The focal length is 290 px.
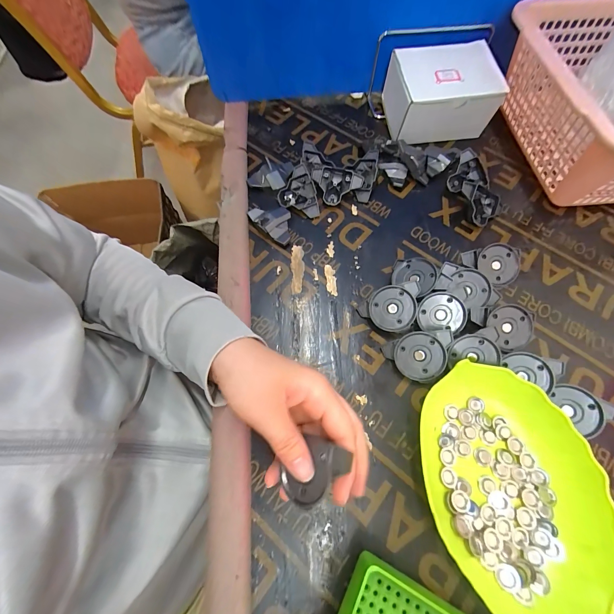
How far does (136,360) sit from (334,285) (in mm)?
240

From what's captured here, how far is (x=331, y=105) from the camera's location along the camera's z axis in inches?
16.45

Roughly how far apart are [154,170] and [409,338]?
1.304 m

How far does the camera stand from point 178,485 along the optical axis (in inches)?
10.67

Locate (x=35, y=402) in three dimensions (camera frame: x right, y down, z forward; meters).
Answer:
(-0.155, 0.054, 0.165)

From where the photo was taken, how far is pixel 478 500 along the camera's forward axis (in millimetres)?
222

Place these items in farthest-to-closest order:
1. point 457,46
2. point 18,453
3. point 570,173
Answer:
point 457,46 > point 570,173 > point 18,453

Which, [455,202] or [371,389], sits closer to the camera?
[371,389]

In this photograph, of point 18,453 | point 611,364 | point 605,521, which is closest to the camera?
point 18,453

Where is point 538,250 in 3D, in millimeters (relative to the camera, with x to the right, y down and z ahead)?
(255, -62, 318)

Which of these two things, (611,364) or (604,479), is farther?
(611,364)

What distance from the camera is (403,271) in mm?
296

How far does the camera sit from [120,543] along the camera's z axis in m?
0.252

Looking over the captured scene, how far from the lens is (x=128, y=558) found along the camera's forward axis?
24.9 centimetres

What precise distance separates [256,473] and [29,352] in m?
0.179

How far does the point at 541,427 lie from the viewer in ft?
0.760

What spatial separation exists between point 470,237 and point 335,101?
0.908 feet

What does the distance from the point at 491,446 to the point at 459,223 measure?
23.2 cm

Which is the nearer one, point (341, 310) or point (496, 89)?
point (341, 310)

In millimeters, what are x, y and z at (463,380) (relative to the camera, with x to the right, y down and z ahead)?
(131, 62, 242)

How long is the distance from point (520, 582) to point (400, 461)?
102mm

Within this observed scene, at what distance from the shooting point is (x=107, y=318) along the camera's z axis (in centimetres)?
28.3

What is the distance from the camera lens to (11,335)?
17.8 centimetres
